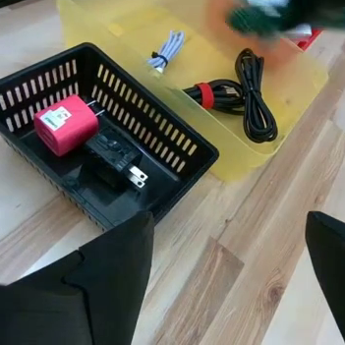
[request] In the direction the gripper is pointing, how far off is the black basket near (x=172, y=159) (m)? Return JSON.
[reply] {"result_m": 0.186}
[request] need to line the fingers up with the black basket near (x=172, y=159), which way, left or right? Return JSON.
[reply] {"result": "left"}
